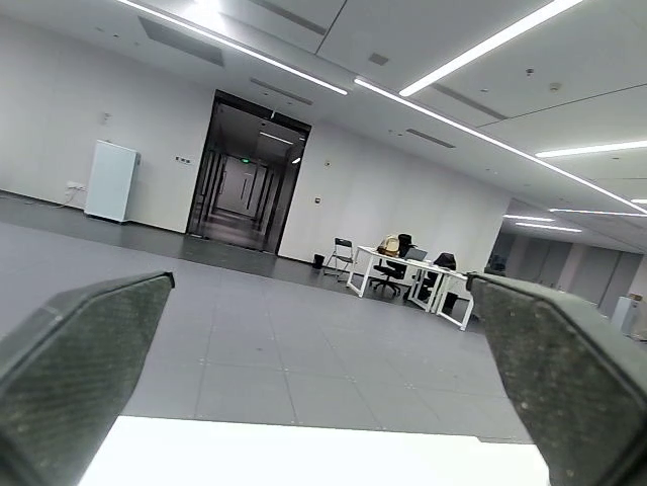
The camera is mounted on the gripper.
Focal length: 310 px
How far off is the surface at <557, 316> from whoever took this picture? A rough figure will do. Tell me briefly. Looks like 6 centimetres.
i need the depth for the surface at <95, 370>
A rough figure will do. Tell me briefly. Looks like 6 centimetres.
Is the surface at <223, 467> further back in the scene than the surface at <549, 411>? True or false? True
Report the point-to-point distance between the surface at <557, 316> and the surface at <223, 467>. A rough figure will do. Tell me briefly. It's about 39 centimetres.
